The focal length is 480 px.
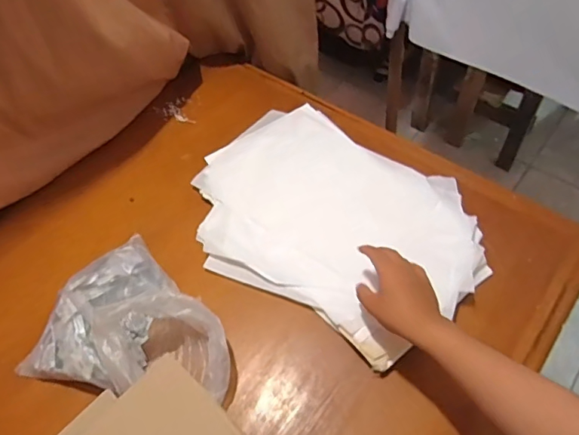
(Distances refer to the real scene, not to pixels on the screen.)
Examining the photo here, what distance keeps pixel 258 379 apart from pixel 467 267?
0.309 metres

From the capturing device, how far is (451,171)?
0.758 metres

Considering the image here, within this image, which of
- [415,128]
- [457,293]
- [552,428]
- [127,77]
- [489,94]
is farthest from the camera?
[415,128]

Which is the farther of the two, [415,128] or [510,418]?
[415,128]

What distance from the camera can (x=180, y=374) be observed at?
1.726ft

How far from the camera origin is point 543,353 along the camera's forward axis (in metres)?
0.613

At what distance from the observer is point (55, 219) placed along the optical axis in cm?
78.0

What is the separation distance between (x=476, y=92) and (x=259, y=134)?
104.0 cm

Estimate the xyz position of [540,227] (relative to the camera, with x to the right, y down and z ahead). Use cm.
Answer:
(36.4, 1.5, 69.7)

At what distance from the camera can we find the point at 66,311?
0.614 m

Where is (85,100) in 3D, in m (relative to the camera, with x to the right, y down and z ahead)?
(-0.321, -0.183, 0.756)

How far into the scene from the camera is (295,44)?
35.35 inches

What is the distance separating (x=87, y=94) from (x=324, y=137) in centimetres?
38.4

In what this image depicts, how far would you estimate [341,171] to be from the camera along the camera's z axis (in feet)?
2.548

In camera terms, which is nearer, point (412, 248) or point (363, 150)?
point (412, 248)

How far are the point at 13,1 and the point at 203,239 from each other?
1.242ft

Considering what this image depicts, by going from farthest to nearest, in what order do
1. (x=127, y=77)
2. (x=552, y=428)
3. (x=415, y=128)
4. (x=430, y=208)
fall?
(x=415, y=128)
(x=127, y=77)
(x=430, y=208)
(x=552, y=428)

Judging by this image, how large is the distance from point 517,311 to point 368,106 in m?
1.511

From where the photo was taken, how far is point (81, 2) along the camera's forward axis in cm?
63.1

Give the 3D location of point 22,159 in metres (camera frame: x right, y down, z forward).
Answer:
(-0.417, -0.090, 0.751)

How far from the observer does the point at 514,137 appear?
5.323 ft

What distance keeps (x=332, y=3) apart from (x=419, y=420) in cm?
164.3
